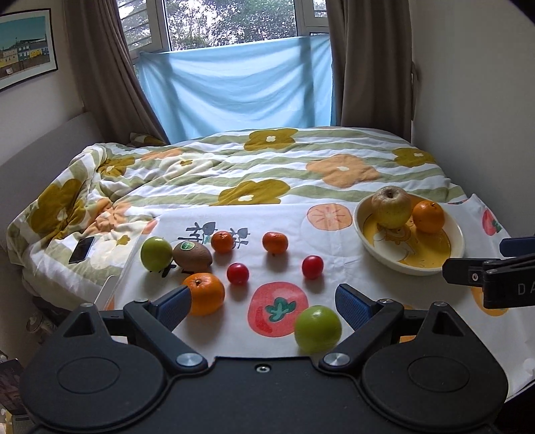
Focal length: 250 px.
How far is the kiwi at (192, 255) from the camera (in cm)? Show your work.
Real size ≈ 4.6 cm
Endpoints: (189, 271), (195, 241)
Apparent size = sqrt((195 - 189)^2 + (271 - 241)^2) = 31 px
Distance from the camera = focal length * real size / apparent size = 250 * 4.6 / 31 = 37.1 cm
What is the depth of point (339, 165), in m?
0.966
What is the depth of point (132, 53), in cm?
120.2
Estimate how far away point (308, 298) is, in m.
0.315
